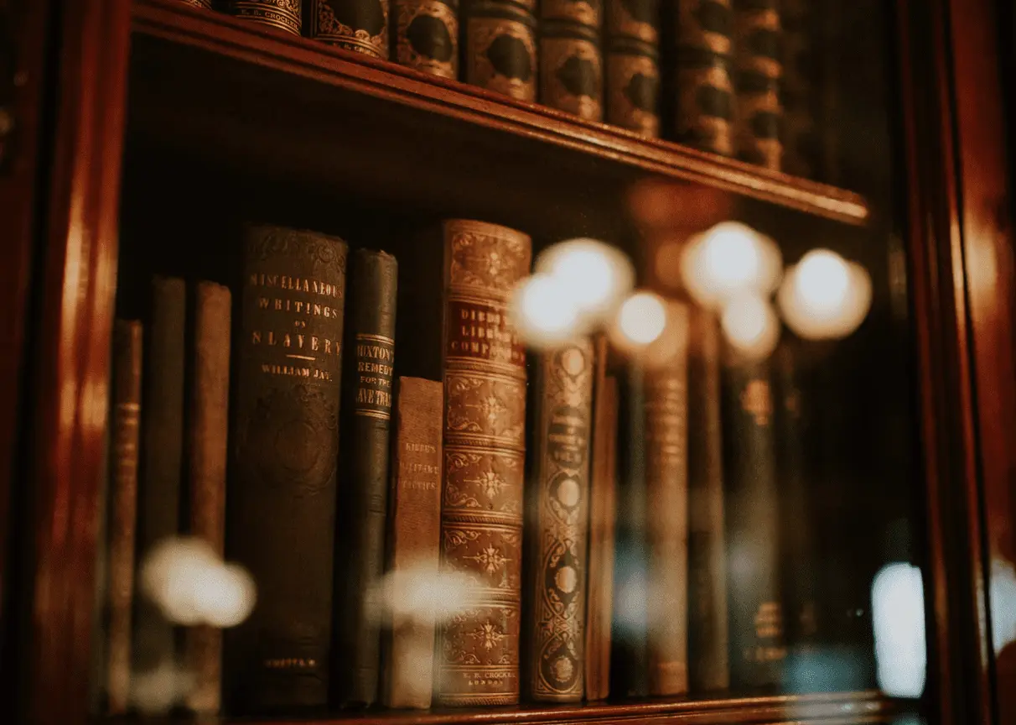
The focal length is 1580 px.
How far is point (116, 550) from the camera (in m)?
0.600
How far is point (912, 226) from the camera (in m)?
0.786
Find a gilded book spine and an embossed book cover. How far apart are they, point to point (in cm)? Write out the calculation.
Gilded book spine: pixel (480, 464), depth ≈ 71.0 cm
Embossed book cover: pixel (284, 466), depth ≈ 65.8 cm
Gap across the image ≈ 8.1 cm
Depth gap = 71.0 - 65.8 = 5.2 cm
Total distance = sqrt(gap across the image^2 + depth gap^2) = sqrt(8.1^2 + 5.2^2) = 9.6 cm
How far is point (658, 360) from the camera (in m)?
0.782
